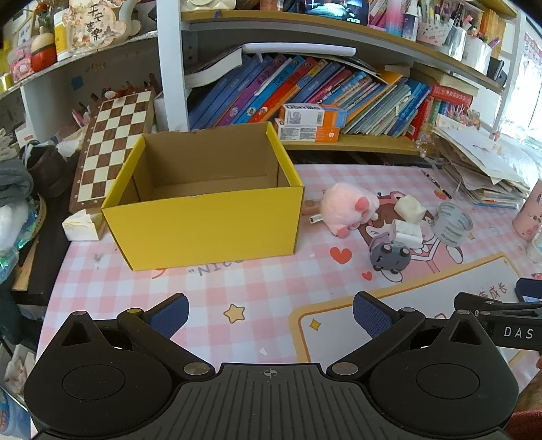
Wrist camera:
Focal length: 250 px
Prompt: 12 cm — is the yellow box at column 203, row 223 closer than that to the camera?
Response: nope

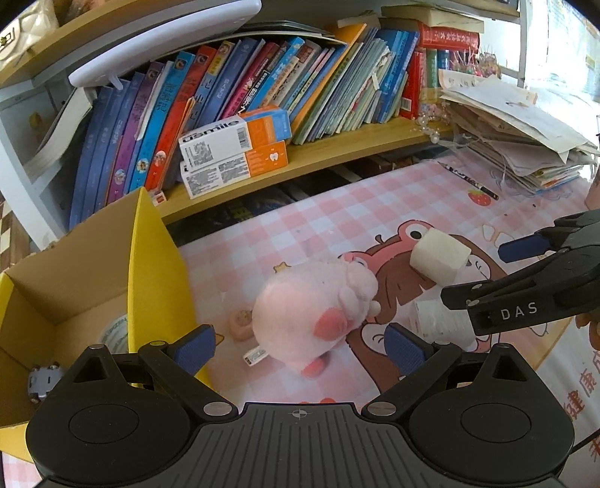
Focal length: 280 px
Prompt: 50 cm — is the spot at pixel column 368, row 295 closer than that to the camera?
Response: yep

